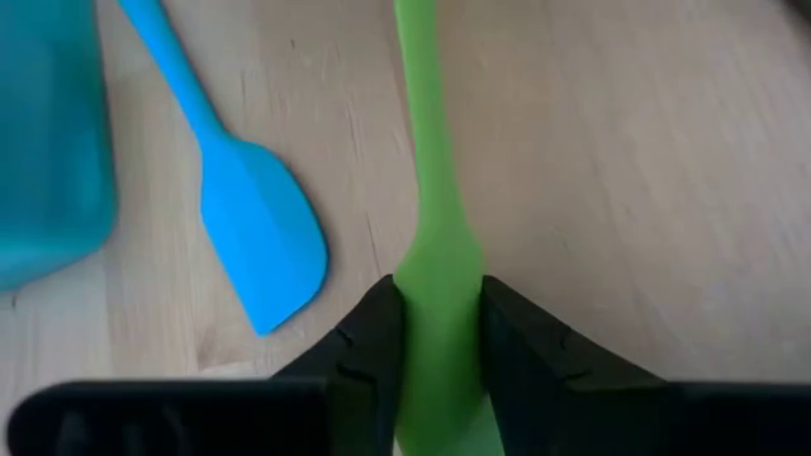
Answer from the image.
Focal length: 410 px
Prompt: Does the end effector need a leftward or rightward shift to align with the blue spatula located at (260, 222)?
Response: left

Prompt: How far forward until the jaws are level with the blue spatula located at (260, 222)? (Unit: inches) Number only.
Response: 0.6

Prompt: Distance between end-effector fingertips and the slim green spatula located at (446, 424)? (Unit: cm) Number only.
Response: 3.2

